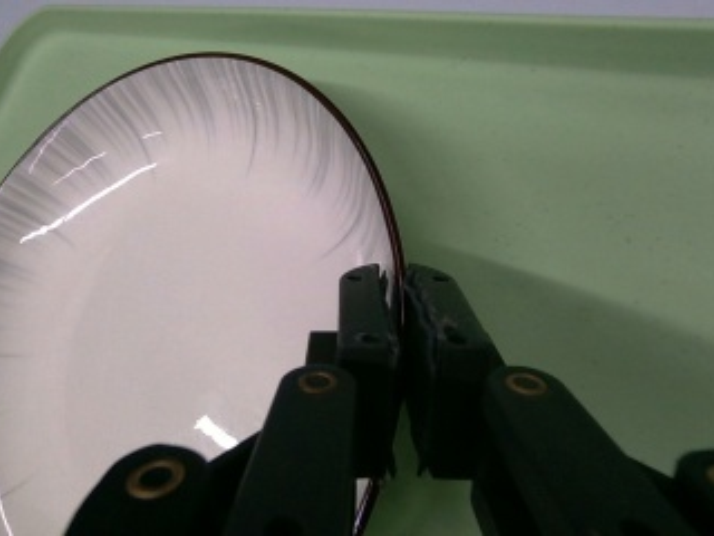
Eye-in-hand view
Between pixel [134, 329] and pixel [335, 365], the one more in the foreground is pixel [335, 365].
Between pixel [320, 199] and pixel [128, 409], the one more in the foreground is pixel [320, 199].
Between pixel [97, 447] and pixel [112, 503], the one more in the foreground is pixel [112, 503].
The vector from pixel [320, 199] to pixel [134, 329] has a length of 8.5 cm.
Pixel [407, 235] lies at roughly 13.5 cm from the camera.
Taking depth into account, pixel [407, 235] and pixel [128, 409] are 10.9 cm apart.
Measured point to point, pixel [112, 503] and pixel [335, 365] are 3.5 cm apart.
